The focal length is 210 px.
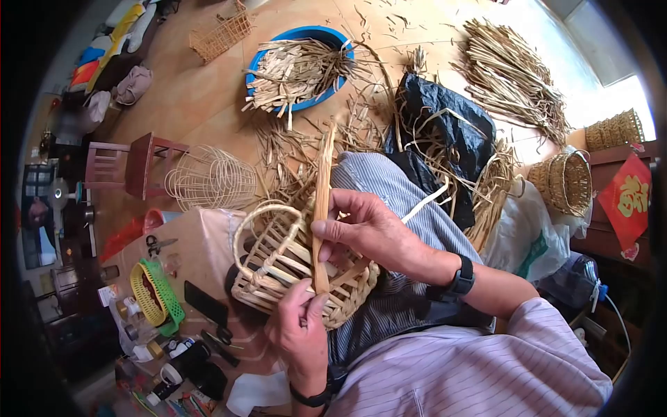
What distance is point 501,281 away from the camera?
0.742ft

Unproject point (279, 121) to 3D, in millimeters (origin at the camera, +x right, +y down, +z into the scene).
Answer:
(-253, -395, 828)

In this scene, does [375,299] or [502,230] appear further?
[502,230]

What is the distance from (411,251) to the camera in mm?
218

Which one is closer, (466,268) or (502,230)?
(466,268)

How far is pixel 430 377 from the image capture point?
202 millimetres

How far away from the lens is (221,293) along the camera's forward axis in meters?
0.452

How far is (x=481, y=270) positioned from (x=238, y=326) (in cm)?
55.4

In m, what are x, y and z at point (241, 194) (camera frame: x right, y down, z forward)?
(-0.371, -0.074, 0.753)

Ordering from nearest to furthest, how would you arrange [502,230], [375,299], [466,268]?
[466,268] < [375,299] < [502,230]

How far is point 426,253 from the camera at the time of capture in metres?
0.224

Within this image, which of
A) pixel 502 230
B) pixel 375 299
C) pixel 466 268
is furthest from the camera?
pixel 502 230

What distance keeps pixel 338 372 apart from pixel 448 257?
0.256 meters

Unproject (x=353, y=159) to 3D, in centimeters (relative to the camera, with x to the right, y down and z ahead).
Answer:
(2.7, -9.7, 37.7)

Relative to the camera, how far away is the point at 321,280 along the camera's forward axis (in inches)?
10.68

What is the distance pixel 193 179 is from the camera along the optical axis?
29.06 inches

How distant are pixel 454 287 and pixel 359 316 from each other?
0.653 ft

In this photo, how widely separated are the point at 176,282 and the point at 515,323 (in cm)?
79.6

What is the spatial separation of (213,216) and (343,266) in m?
0.391

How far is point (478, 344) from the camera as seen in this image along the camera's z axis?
0.197m

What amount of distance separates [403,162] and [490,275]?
58.0 cm

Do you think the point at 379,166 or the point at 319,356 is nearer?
the point at 319,356

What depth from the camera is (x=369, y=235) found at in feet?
0.739
